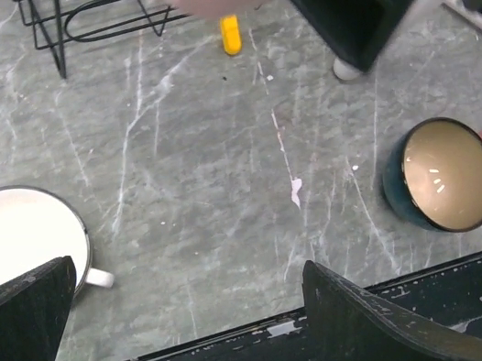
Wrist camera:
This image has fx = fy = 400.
Query: To put the white handled cup at pixel (14, 239) dead centre, is aiming the camera a bit more to the left the correct fix?
Result: yes
Query: In a left-right flipped copy of this image, is the white handled cup at pixel (14, 239) to the right or left of the gripper?
Result: right
